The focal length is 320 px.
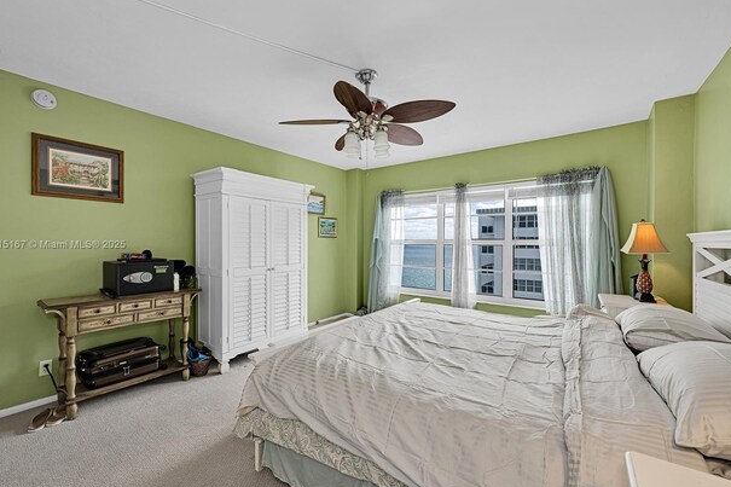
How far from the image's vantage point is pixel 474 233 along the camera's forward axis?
4.52 meters

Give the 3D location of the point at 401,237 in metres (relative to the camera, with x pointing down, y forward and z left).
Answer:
(-0.09, 5.08, -0.57)

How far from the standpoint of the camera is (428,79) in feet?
8.26

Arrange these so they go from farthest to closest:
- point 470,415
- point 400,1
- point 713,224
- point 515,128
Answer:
1. point 515,128
2. point 713,224
3. point 400,1
4. point 470,415

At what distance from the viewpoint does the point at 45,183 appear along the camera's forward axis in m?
2.55

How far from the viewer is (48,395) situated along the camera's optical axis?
2581 mm

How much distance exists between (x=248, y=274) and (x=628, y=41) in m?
3.68

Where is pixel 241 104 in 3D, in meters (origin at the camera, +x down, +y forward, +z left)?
(-1.29, 2.94, 1.16)

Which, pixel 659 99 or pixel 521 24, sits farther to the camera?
pixel 659 99

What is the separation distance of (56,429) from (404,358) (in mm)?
2576

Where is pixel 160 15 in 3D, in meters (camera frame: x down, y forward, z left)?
(-1.32, 1.81, 1.19)

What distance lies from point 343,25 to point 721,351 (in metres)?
2.35

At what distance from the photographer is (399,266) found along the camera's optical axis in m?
5.10

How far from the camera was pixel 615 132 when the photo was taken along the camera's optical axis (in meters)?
3.53

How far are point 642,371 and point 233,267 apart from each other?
3259 millimetres

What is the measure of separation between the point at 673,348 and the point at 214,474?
2.44m

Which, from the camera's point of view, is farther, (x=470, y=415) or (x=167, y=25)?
(x=167, y=25)

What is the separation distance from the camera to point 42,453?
198 centimetres

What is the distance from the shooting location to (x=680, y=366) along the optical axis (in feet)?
3.96

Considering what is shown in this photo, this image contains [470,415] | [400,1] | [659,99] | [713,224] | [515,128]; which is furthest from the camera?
[515,128]

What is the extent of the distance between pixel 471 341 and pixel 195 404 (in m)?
2.31

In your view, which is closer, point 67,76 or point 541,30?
point 541,30

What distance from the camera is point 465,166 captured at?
4.50 metres
